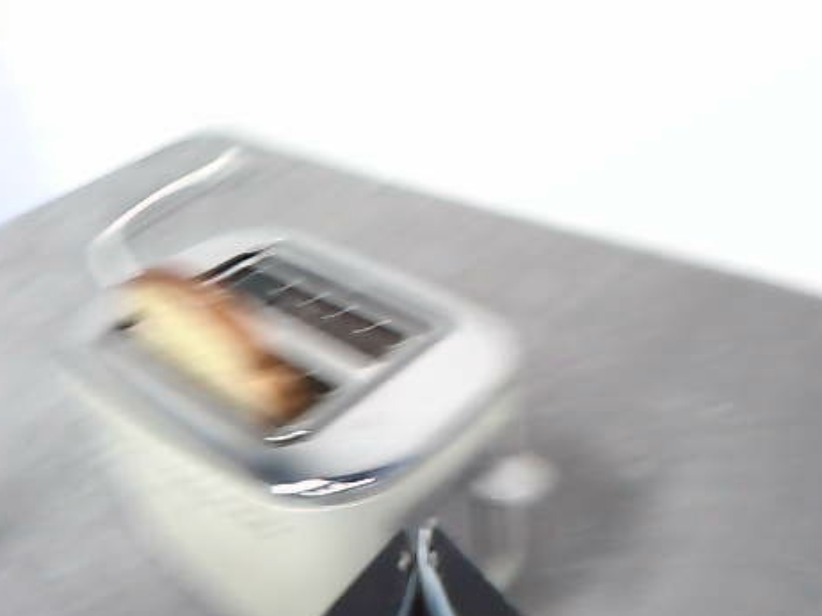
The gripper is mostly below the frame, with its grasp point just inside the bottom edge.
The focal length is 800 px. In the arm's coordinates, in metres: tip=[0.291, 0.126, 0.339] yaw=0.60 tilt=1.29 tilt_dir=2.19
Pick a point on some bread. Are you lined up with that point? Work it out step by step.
Bread: pixel (219, 342)
Where the gripper would land if lowered straight down: below the image
Error right in the image ≈ -0.103 m
Error up in the image ≈ 0.245 m
Image right, in the arm's axes = (cos(yaw), sin(yaw)) = (cos(0.60), sin(0.60)) = (0.825, 0.565)
Image up, in the arm's axes = (-sin(yaw), cos(yaw)) = (-0.565, 0.825)
Move = error right · image right + error up · image up = -0.103 · (0.825, 0.565) + 0.245 · (-0.565, 0.825) = (-0.223, 0.144) m
Target = tip + move = (0.291, 0.126) + (-0.223, 0.144) = (0.068, 0.270) m
Length of the move = √((-0.223)² + 0.144²) = 0.265 m
Lined up (within 0.02 m)? 0.265 ≥ 0.02, so no
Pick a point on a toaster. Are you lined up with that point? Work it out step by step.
Toaster: pixel (290, 433)
Where the gripper would land if lowered straight down: below the image
Error right in the image ≈ -0.066 m
Error up in the image ≈ 0.203 m
Image right, in the arm's axes = (cos(yaw), sin(yaw)) = (cos(0.60), sin(0.60)) = (0.825, 0.565)
Image up, in the arm's axes = (-sin(yaw), cos(yaw)) = (-0.565, 0.825)
Move = error right · image right + error up · image up = -0.066 · (0.825, 0.565) + 0.203 · (-0.565, 0.825) = (-0.169, 0.130) m
Target = tip + move = (0.291, 0.126) + (-0.169, 0.130) = (0.122, 0.256) m
Length of the move = √((-0.169)² + 0.130²) = 0.213 m
Lined up (within 0.02 m)? 0.213 ≥ 0.02, so no
